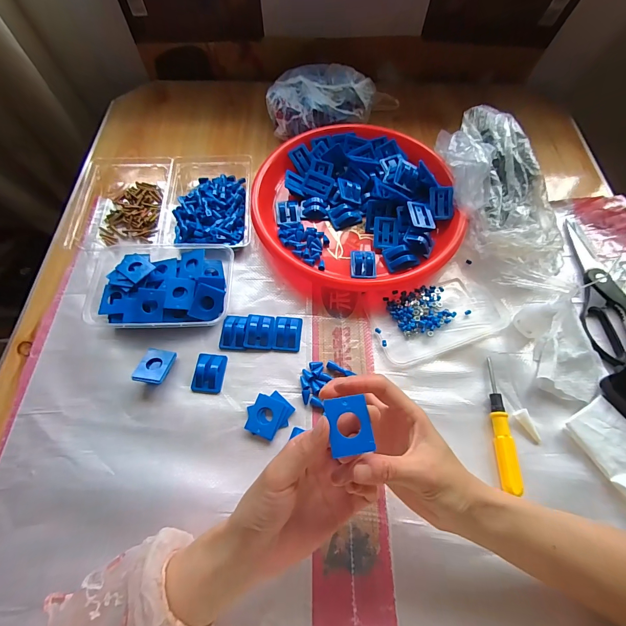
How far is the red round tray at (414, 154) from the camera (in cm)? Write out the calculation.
Opposite edges: (252, 216), (467, 218)
Real span parallel to the image plane ≈ 31.0 cm
Span in the image = √((467 - 252)² + (218 - 216)²) = 215 px
Focal length ≈ 330 px
Depth = focal length · real span / span in the image = 330 · 31.0 / 215 = 47.6 cm
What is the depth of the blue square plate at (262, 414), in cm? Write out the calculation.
Opposite edges: (272, 396), (256, 436)
Real span parallel to the image plane ≈ 4.7 cm
Span in the image = √((272 - 256)² + (436 - 396)²) = 43 px
Depth = focal length · real span / span in the image = 330 · 4.7 / 43 = 36.1 cm
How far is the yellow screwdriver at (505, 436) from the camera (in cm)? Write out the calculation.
Opposite edges: (487, 357), (515, 495)
Real span parallel to the image plane ≈ 15.1 cm
Span in the image = √((515 - 487)² + (495 - 357)²) = 141 px
Depth = focal length · real span / span in the image = 330 · 15.1 / 141 = 35.3 cm
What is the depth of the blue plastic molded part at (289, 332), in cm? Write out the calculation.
Opposite edges: (289, 316), (285, 351)
Real span parallel to the image plane ≈ 4.3 cm
Span in the image = √((289 - 285)² + (351 - 316)²) = 35 px
Depth = focal length · real span / span in the image = 330 · 4.3 / 35 = 40.5 cm
